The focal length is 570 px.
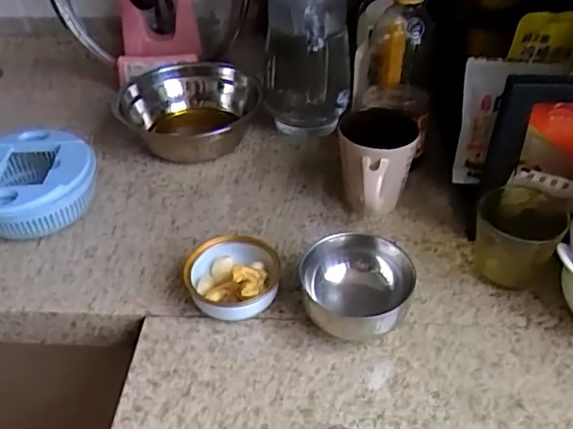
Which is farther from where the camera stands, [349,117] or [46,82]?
[46,82]

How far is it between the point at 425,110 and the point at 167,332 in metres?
0.415

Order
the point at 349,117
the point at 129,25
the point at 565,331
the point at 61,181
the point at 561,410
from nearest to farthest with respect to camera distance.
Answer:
the point at 561,410 → the point at 565,331 → the point at 61,181 → the point at 349,117 → the point at 129,25

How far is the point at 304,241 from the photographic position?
682mm

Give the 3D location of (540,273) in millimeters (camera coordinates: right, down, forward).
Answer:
(267, 62, 600)

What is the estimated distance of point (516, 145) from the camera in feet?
2.024

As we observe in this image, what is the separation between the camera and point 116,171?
802 millimetres

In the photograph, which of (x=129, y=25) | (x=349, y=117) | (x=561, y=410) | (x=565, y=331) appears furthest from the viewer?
(x=129, y=25)

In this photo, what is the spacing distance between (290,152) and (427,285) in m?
0.306

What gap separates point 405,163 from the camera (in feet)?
2.206

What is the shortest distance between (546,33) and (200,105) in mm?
491

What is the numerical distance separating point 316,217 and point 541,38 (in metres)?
0.326

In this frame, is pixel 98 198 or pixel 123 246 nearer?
pixel 123 246

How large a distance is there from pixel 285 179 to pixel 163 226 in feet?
0.600

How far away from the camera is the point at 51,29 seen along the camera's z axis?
0.991 meters

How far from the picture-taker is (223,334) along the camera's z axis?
1.898 ft

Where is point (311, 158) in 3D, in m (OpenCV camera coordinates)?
(0.036, -0.080, 0.810)

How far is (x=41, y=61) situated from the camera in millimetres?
1030

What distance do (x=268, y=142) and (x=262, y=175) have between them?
0.081 metres

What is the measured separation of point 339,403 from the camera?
51.8 centimetres

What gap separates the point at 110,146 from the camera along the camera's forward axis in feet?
2.707

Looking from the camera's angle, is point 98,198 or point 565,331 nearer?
point 565,331

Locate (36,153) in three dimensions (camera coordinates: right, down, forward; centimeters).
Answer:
(-32.1, -7.9, 73.5)
